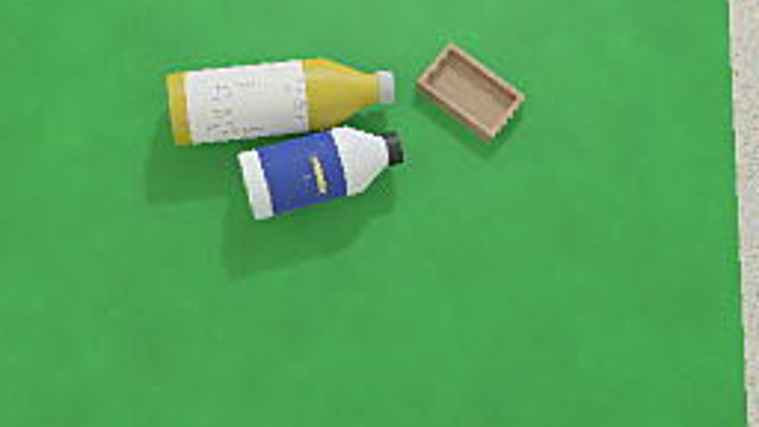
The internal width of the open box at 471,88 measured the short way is 0.042 m.
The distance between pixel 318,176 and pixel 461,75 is 0.185 m.
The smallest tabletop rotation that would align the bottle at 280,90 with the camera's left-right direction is 8°.
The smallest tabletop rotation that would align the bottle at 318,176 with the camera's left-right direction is 17°.
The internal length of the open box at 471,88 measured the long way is 0.076 m.
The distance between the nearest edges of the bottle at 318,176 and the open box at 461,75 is 0.058 m.
